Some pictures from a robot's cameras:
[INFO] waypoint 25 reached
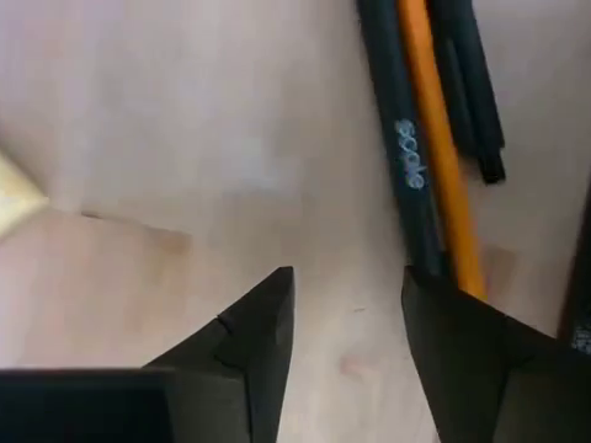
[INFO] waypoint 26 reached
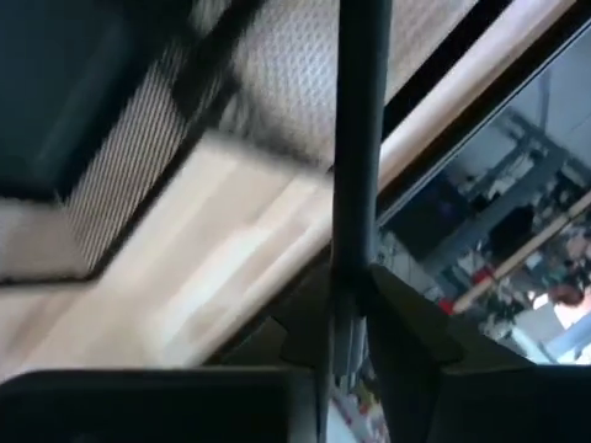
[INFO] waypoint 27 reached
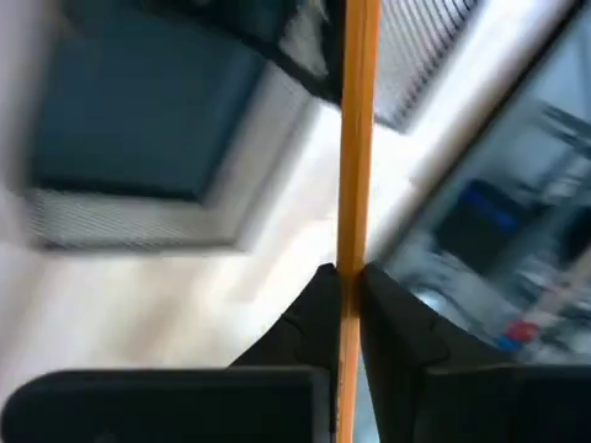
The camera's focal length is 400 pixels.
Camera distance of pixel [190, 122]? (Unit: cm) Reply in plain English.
The camera is separated from pixel [190, 122] by 23.1 centimeters.
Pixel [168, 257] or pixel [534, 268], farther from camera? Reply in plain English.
From the camera's viewpoint, the farther of pixel [168, 257] and pixel [534, 268] is pixel [534, 268].
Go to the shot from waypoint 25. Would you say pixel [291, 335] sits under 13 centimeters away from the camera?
Yes
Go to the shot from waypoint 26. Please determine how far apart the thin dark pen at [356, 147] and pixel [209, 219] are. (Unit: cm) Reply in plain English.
The Euclidean distance from the thin dark pen at [356, 147] to pixel [209, 219] measures 20.3 centimeters.
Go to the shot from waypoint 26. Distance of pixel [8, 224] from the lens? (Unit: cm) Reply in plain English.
From where the picture was taken, pixel [8, 224] is about 19.0 centimeters away.
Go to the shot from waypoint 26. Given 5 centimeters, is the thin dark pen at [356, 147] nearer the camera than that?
No
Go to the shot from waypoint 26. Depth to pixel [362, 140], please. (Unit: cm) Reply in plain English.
The camera sees pixel [362, 140] at a depth of 8.8 centimeters.
